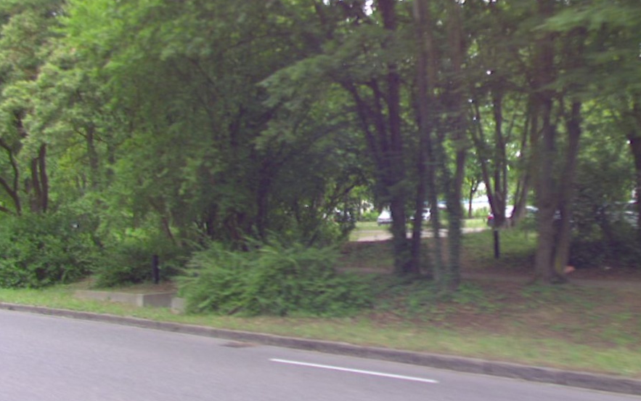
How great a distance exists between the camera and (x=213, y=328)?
12862mm

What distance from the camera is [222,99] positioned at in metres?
16.9

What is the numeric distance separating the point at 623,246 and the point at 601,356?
11414 mm

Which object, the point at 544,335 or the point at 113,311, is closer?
the point at 544,335

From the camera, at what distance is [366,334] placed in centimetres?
1156

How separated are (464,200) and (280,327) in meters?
4.05

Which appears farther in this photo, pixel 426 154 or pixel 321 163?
pixel 321 163

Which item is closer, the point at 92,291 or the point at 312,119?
the point at 312,119

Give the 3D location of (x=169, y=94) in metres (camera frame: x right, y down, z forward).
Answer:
(-3.10, -2.15, 15.53)

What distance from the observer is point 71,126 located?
57.0 feet

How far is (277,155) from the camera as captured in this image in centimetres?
1919

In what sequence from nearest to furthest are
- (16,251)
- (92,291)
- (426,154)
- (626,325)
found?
(626,325) < (426,154) < (92,291) < (16,251)

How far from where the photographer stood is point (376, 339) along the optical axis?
1082 centimetres

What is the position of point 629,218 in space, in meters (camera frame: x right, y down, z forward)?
(8.04, 0.44, 18.20)

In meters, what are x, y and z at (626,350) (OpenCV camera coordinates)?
(4.08, 1.94, 9.28)

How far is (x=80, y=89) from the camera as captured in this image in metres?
17.0

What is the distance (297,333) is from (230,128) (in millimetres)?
5348

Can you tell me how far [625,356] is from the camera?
8.92 metres

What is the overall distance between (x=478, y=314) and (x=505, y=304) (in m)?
0.55

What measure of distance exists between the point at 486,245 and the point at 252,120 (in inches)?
390

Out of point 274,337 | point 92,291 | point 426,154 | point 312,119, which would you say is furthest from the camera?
point 92,291

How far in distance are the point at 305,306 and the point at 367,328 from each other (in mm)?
2243

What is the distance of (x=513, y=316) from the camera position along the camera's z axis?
11.9 meters
